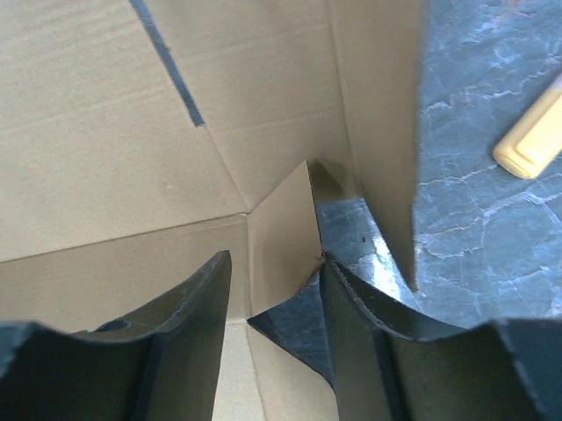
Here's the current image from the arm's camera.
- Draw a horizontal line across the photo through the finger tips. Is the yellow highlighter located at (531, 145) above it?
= yes
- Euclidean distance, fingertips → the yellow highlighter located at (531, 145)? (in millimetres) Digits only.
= 133
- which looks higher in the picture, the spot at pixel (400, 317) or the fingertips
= the fingertips
